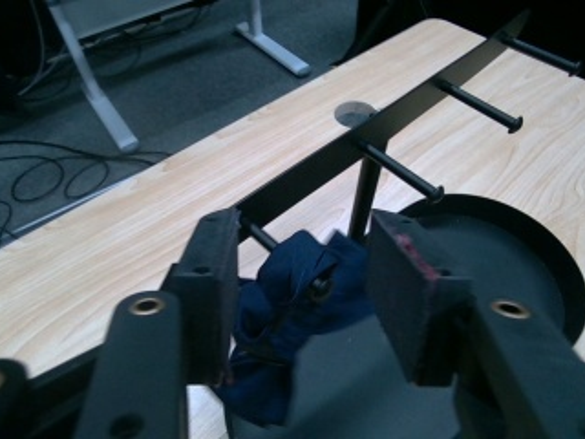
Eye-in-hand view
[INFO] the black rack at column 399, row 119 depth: 19 cm
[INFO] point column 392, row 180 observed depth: 41 cm
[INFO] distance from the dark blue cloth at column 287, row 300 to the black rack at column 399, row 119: 11 cm
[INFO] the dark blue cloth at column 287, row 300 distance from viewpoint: 13 cm
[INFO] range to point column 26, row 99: 151 cm
